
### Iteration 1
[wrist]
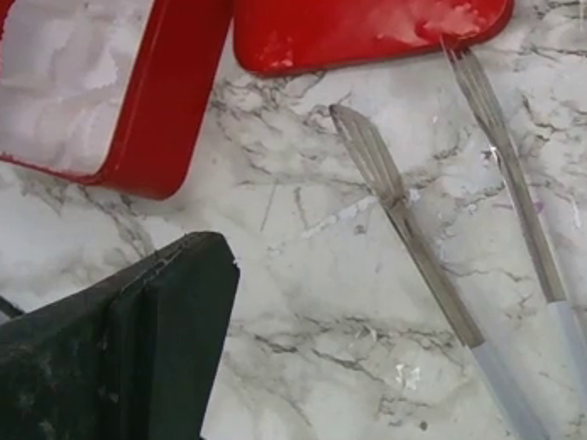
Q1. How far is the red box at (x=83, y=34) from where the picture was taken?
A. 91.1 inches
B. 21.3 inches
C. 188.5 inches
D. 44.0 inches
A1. B. 21.3 inches

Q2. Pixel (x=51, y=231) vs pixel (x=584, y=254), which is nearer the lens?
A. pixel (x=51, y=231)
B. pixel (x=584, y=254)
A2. B. pixel (x=584, y=254)

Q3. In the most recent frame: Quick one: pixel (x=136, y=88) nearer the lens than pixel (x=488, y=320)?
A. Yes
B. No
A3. B. No

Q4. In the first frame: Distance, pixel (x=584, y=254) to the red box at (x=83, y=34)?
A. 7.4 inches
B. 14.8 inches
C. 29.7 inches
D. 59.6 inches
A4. B. 14.8 inches


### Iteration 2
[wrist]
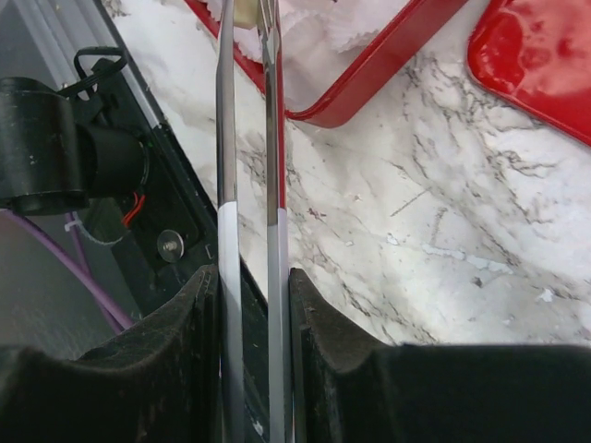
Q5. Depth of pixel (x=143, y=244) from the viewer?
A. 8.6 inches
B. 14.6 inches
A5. B. 14.6 inches

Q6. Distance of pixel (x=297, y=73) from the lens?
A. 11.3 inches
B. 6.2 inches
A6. A. 11.3 inches

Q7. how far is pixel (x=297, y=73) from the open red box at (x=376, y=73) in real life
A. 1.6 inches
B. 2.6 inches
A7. B. 2.6 inches

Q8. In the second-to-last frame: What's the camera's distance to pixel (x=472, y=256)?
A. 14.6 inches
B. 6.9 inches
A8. A. 14.6 inches

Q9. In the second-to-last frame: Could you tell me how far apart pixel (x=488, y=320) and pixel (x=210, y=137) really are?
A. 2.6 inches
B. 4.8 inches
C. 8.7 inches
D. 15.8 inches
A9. C. 8.7 inches


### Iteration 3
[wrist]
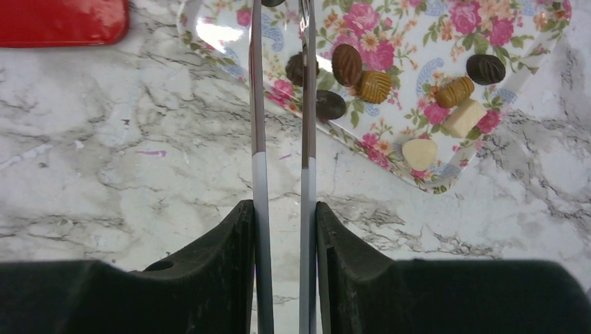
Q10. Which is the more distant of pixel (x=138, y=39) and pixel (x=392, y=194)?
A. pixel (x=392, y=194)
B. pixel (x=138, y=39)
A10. A. pixel (x=392, y=194)

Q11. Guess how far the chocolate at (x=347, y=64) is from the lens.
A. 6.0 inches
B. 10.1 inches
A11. B. 10.1 inches

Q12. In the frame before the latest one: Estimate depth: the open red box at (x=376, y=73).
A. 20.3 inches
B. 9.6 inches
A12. B. 9.6 inches


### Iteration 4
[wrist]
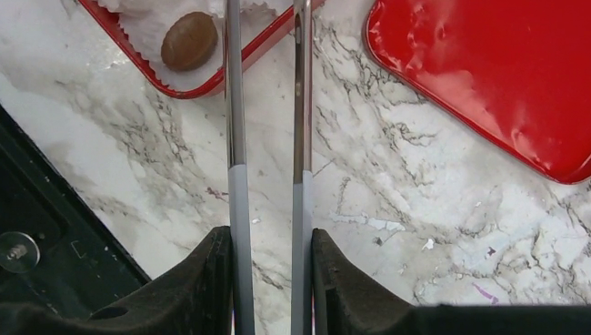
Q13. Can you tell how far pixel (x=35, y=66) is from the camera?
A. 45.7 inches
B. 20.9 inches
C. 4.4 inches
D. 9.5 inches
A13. D. 9.5 inches

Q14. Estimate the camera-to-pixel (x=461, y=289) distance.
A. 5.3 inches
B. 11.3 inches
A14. B. 11.3 inches

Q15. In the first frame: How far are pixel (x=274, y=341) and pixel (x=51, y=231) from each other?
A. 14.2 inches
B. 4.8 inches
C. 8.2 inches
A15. C. 8.2 inches


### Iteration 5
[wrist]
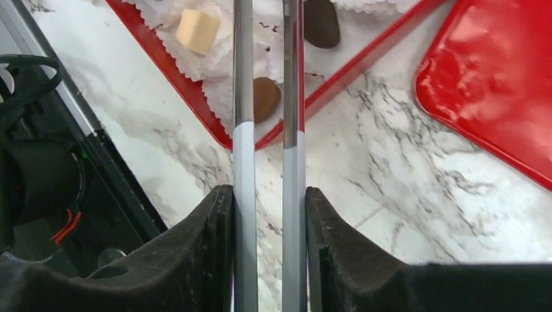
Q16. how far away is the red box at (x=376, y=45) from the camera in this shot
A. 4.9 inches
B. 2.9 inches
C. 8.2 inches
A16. C. 8.2 inches

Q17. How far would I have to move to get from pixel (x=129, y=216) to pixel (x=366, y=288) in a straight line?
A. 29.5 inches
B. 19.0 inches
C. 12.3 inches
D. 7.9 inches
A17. C. 12.3 inches

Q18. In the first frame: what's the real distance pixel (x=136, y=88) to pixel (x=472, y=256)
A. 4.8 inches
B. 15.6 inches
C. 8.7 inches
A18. C. 8.7 inches

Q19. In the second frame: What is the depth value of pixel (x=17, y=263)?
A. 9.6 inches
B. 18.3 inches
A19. B. 18.3 inches


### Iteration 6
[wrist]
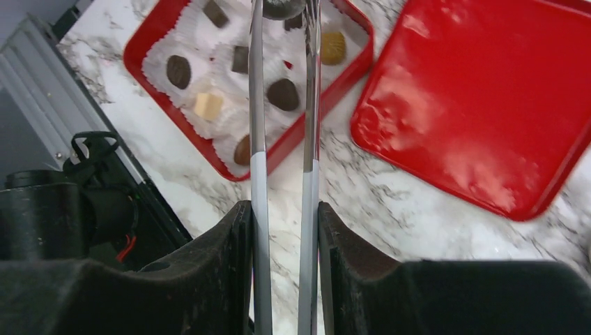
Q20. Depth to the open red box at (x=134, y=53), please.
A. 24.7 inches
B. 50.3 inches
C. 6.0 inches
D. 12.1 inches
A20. D. 12.1 inches

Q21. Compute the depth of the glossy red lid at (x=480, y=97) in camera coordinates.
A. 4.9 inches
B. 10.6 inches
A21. B. 10.6 inches

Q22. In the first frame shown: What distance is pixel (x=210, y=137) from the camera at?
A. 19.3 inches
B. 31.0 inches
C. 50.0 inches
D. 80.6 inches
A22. A. 19.3 inches

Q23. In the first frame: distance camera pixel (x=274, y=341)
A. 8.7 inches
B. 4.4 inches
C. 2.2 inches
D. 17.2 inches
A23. D. 17.2 inches

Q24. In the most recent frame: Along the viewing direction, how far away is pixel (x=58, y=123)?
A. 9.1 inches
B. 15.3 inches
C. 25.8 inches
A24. B. 15.3 inches

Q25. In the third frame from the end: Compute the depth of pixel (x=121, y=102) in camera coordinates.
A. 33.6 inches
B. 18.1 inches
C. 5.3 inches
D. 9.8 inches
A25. D. 9.8 inches

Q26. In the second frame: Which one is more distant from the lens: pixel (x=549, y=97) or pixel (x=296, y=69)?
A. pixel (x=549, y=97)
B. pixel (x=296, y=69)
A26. B. pixel (x=296, y=69)

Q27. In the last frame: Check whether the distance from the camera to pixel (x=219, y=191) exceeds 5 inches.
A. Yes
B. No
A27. A. Yes

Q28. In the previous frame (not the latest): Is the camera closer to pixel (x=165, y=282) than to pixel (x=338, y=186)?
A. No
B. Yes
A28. B. Yes

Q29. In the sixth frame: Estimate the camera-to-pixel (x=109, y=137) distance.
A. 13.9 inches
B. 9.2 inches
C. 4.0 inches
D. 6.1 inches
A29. A. 13.9 inches

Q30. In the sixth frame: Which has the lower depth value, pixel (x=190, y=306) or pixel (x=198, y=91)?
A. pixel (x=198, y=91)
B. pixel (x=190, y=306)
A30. B. pixel (x=190, y=306)

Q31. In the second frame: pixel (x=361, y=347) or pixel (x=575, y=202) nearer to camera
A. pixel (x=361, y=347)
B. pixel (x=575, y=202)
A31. A. pixel (x=361, y=347)

